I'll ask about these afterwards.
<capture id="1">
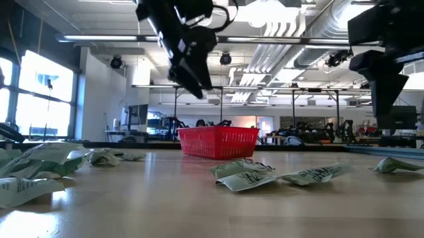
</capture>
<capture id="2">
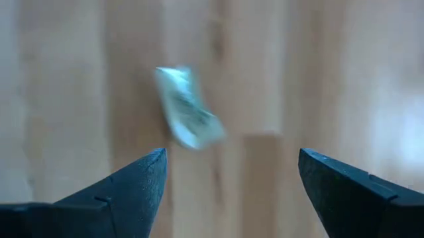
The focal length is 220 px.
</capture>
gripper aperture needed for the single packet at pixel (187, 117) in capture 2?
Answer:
Somewhere near 3.1 cm.
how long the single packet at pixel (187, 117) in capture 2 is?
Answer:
6.7 cm, roughly.
